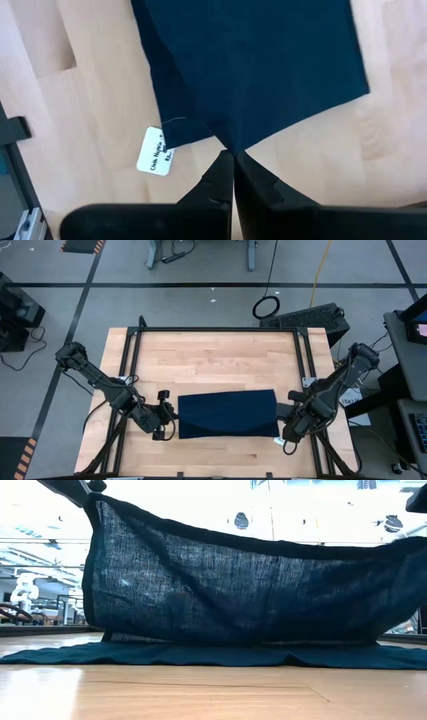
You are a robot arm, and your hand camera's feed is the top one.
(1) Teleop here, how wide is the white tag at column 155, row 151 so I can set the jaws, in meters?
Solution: 0.036 m
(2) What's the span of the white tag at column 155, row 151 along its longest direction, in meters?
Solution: 0.051 m
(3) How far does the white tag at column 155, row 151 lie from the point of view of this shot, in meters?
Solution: 0.242 m
